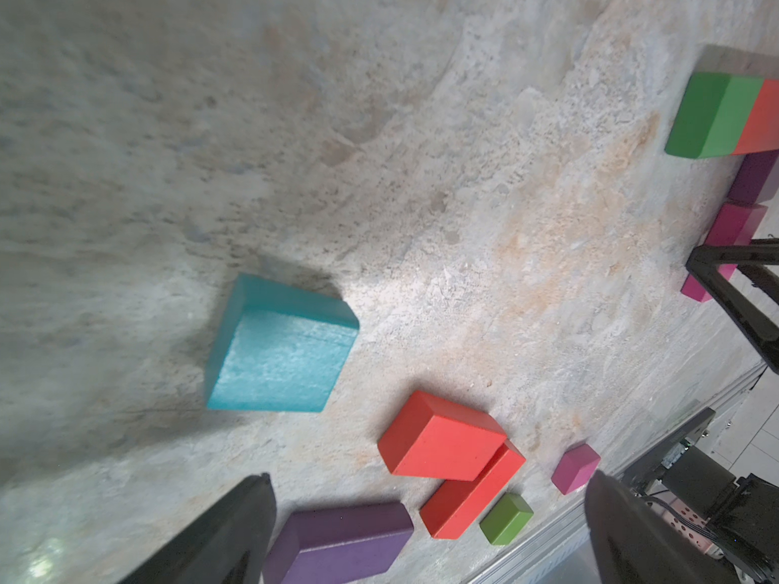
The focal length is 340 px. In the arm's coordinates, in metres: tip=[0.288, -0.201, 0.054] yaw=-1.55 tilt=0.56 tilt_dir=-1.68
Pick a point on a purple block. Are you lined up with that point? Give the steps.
Purple block: pixel (335, 544)
Going straight down, the gripper lands at: (372, 388)
Error right in the picture ≈ -0.026 m
Error up in the picture ≈ -0.055 m
Picture right, in the arm's axes = (cos(yaw), sin(yaw)) = (cos(-1.55), sin(-1.55)) = (0.021, -1.000)
Picture up, in the arm's axes = (-sin(yaw), cos(yaw)) = (1.000, 0.021)
Move = error right * picture right + error up * picture up = -0.026 * (0.021, -1.000) + (-0.055) * (1.000, 0.021) = (-0.056, 0.025) m
Target = tip + move = (0.288, -0.201) + (-0.056, 0.025) = (0.232, -0.176) m
Length of the move = sqrt((-0.056)^2 + 0.025^2) = 0.061 m
Lined up (within 0.02 m)? 0.061 >= 0.02, so no
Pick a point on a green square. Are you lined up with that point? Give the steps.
Green square: pixel (718, 95)
Going straight down, the gripper lands at: (372, 388)
Error right in the picture ≈ 0.148 m
Error up in the picture ≈ 0.087 m
Picture right, in the arm's axes = (cos(yaw), sin(yaw)) = (cos(-1.55), sin(-1.55)) = (0.021, -1.000)
Picture up, in the arm's axes = (-sin(yaw), cos(yaw)) = (1.000, 0.021)
Move = error right * picture right + error up * picture up = 0.148 * (0.021, -1.000) + 0.087 * (1.000, 0.021) = (0.090, -0.146) m
Target = tip + move = (0.288, -0.201) + (0.090, -0.146) = (0.378, -0.347) m
Length of the move = sqrt(0.090^2 + (-0.146)^2) = 0.172 m
Lined up (within 0.02 m)? 0.172 >= 0.02, so no
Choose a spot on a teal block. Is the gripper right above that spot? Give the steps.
Teal block: pixel (288, 330)
Going straight down, the gripper lands at: (372, 388)
Error right in the picture ≈ -0.024 m
Error up in the picture ≈ 0.044 m
Picture right, in the arm's axes = (cos(yaw), sin(yaw)) = (cos(-1.55), sin(-1.55)) = (0.021, -1.000)
Picture up, in the arm's axes = (-sin(yaw), cos(yaw)) = (1.000, 0.021)
Move = error right * picture right + error up * picture up = -0.024 * (0.021, -1.000) + 0.044 * (1.000, 0.021) = (0.043, 0.025) m
Target = tip + move = (0.288, -0.201) + (0.043, 0.025) = (0.331, -0.176) m
Length of the move = sqrt(0.043^2 + 0.025^2) = 0.050 m
Lined up (within 0.02 m)? 0.050 >= 0.02, so no
